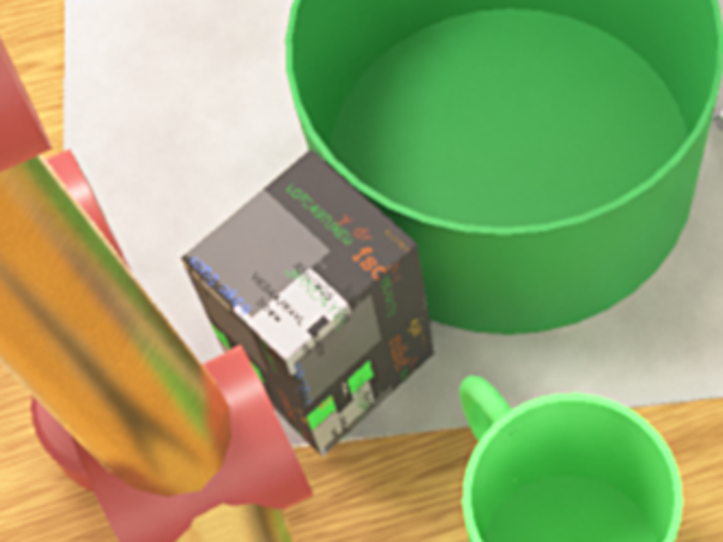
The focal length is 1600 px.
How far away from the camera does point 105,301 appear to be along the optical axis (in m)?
0.473

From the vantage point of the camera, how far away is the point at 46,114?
871mm

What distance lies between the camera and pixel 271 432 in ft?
1.839

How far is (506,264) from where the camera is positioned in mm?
709

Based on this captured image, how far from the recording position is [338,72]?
82.5 centimetres

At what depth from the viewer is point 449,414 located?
2.526 feet

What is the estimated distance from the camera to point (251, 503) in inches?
22.31
